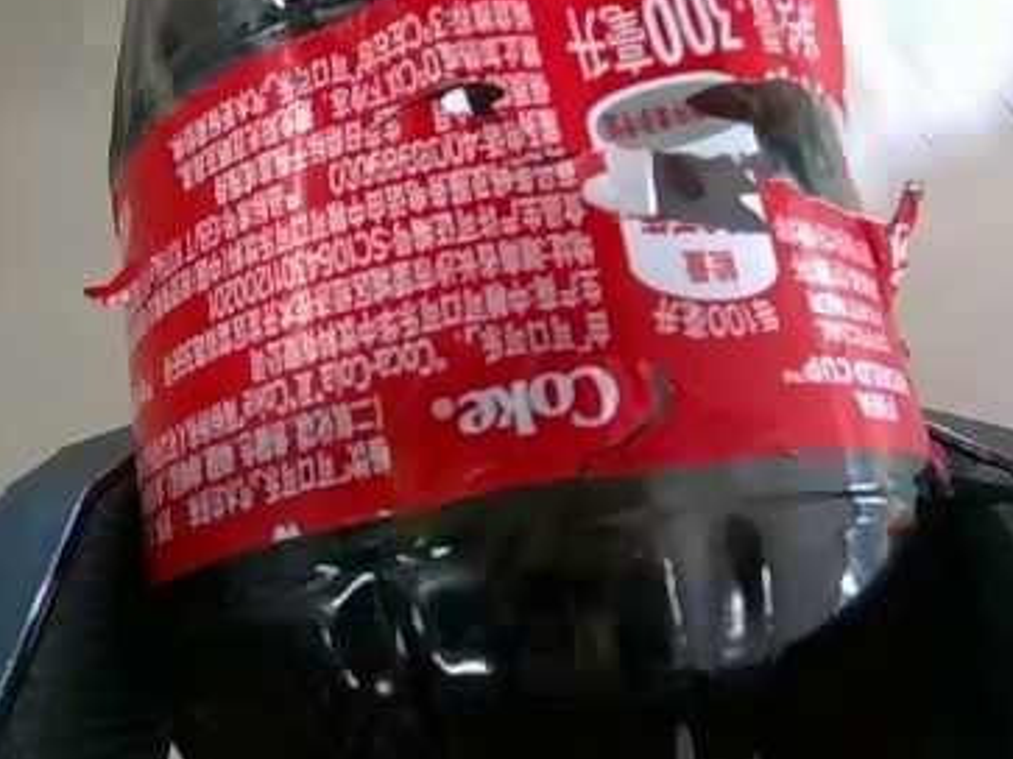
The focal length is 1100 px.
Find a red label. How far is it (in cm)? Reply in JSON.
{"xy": [461, 244], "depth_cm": 6.6}
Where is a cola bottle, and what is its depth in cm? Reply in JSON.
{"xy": [537, 453], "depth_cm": 6.3}
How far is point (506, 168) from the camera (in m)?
0.067
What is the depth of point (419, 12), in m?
0.070
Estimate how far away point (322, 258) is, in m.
0.067
